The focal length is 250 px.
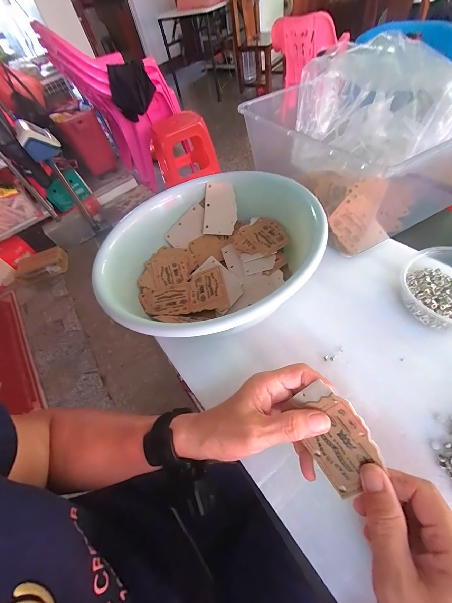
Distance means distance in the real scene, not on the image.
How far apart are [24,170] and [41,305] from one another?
2.692ft

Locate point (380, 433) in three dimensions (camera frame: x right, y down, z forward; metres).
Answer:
(0.157, 0.133, 0.249)

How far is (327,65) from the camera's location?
0.402m

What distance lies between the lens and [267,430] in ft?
0.657

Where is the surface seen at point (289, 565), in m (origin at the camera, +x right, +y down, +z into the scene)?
(0.084, 0.350, 0.326)

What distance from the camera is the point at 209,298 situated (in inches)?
13.43

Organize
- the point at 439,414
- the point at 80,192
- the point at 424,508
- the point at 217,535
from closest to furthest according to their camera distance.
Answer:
the point at 424,508
the point at 439,414
the point at 217,535
the point at 80,192

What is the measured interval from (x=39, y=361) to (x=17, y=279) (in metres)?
0.766

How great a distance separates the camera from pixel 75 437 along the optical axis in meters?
0.278

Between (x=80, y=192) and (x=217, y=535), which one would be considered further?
(x=80, y=192)

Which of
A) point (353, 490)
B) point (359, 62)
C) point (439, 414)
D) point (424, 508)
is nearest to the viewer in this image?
point (424, 508)

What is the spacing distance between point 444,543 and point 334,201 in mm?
383

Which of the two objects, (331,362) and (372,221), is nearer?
(331,362)

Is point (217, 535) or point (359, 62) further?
point (359, 62)

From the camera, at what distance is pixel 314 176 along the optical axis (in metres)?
0.431

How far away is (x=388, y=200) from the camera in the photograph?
39.3 cm

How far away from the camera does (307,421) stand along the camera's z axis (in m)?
0.204

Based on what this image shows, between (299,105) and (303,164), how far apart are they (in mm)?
95

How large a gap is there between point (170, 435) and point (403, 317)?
307 mm

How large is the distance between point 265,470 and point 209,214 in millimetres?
374

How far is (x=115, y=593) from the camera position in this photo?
0.195 m

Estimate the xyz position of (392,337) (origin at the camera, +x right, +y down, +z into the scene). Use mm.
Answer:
(201, 44, 298)

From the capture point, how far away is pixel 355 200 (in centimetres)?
35.8
